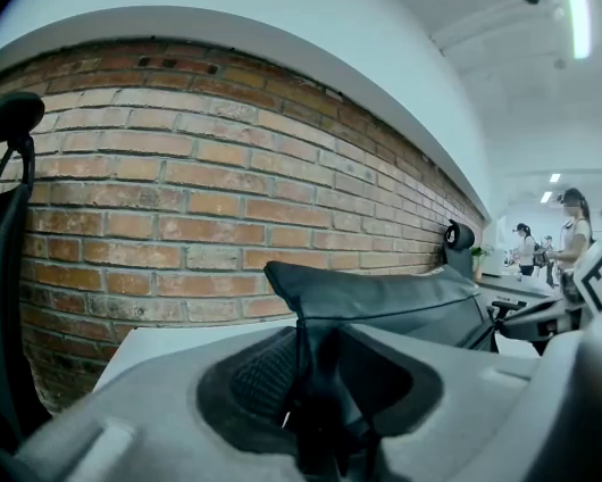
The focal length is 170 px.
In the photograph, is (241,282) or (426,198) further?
(426,198)

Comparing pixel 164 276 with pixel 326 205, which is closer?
pixel 164 276

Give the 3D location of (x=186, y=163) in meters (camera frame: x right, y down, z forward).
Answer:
(-0.242, -0.163, 0.314)

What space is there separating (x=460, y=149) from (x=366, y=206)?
81.9cm

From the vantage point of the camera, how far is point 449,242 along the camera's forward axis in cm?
72.7

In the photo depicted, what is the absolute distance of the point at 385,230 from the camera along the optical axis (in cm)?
58.6

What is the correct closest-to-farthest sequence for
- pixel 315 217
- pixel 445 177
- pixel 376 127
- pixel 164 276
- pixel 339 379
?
1. pixel 339 379
2. pixel 164 276
3. pixel 315 217
4. pixel 376 127
5. pixel 445 177

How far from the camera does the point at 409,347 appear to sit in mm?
58

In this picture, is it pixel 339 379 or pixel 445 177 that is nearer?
pixel 339 379

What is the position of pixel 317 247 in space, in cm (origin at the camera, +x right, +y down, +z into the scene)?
(4.4, 1.7, 46.1)

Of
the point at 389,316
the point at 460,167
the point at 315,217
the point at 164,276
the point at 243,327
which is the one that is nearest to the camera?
the point at 389,316

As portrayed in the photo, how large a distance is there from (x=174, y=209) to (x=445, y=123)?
3.653ft

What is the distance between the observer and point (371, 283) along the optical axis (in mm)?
133

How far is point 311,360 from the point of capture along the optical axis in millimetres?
90

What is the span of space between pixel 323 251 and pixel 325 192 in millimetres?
165

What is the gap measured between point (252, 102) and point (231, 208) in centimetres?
27.4

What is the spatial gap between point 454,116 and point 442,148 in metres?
0.283

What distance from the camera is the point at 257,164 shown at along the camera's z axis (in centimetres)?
38.0

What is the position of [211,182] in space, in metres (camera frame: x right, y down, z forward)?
(-0.192, -0.125, 0.341)

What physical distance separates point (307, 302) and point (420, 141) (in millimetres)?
820

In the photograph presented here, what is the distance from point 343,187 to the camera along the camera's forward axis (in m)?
0.491

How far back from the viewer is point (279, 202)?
41.0cm

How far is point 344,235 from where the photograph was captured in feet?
1.646
